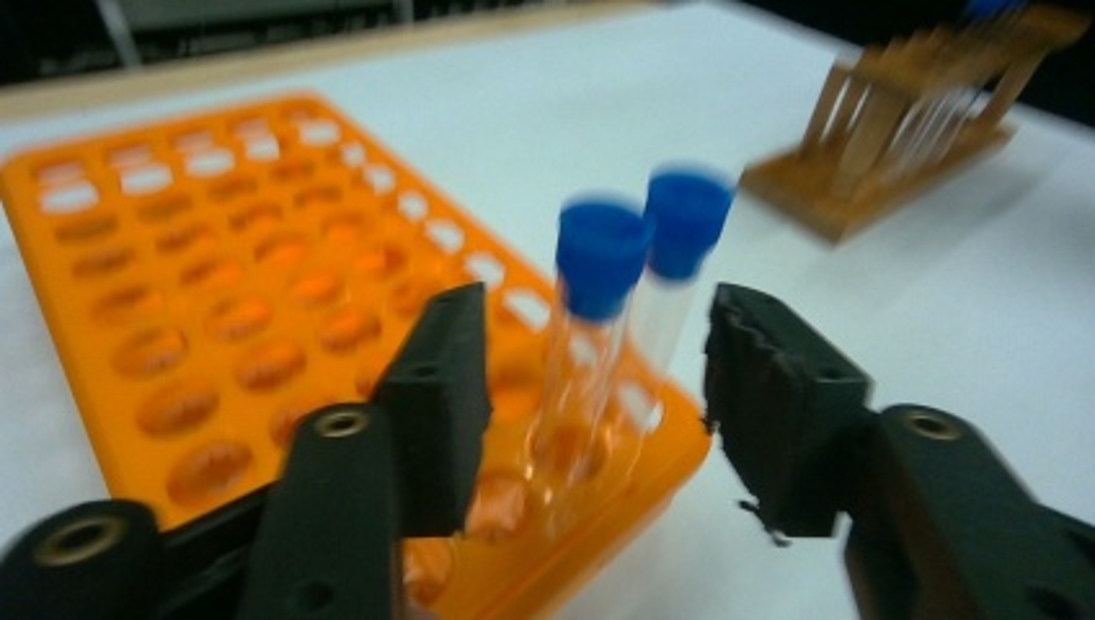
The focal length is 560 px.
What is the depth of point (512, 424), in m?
0.143
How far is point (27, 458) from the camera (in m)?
0.174
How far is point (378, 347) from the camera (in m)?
0.157
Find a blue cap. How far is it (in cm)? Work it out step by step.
Position in the image: (605, 233)
Edge pixels: (593, 318), (610, 201)
Size in pixels = √((610 − 593)² + (318 − 201)²) = 118 px
True size ≈ 2.1 cm
Depth = focal length × true size / size in pixels = 560 × 2.1 / 118 = 10.0 cm
